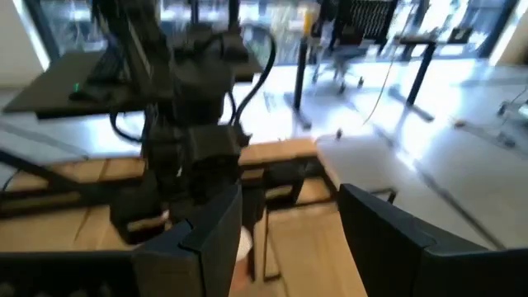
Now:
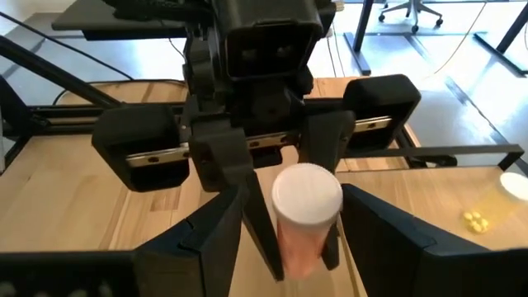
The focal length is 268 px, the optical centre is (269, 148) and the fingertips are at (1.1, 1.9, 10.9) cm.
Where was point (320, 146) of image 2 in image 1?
[245, 213]
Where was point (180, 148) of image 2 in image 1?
[161, 217]
